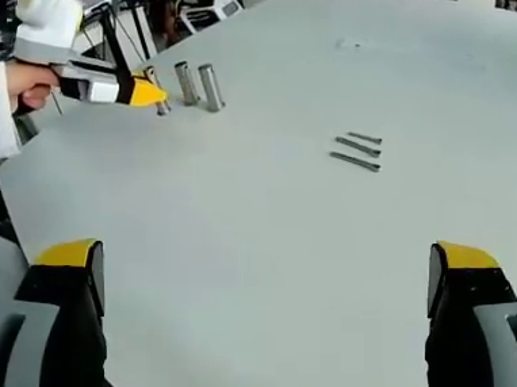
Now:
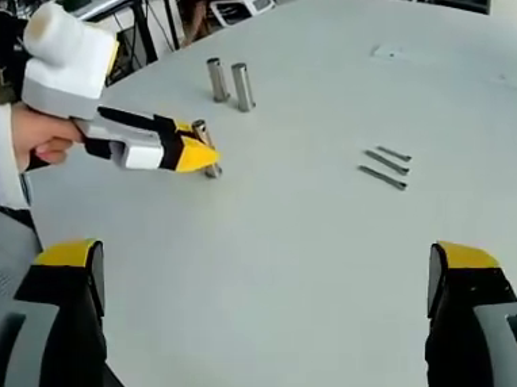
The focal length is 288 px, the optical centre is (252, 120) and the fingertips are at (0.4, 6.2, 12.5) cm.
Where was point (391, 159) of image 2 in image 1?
[363, 143]
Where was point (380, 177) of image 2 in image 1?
[353, 161]
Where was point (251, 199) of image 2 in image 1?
[227, 194]
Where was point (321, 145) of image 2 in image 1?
[292, 136]
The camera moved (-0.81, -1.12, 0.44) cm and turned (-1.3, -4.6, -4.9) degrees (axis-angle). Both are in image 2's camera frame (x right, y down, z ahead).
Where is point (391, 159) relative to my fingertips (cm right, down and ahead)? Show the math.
Match in image 1: (363, 143)
Lens distortion: too large to triangulate
Estimated depth ≈ 26.9 cm
Right of the camera ≈ 14.3 cm
Down from the camera ≈ 4.0 cm
Offset = (right, down, depth) − fingertips = (14.3, 4.0, 26.9) − (0.4, 6.2, 12.5) = (13.9, -2.2, 14.4) cm
Would the fingertips close on that exact spot? no
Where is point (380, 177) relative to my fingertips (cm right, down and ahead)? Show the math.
Match in image 1: (353, 161)
Lens distortion: too large to triangulate
Estimated depth ≈ 25.1 cm
Right of the camera ≈ 12.3 cm
Down from the camera ≈ 5.5 cm
Offset = (right, down, depth) − fingertips = (12.3, 5.5, 25.1) − (0.4, 6.2, 12.5) = (11.9, -0.7, 12.6) cm
Would the fingertips close on that exact spot? no
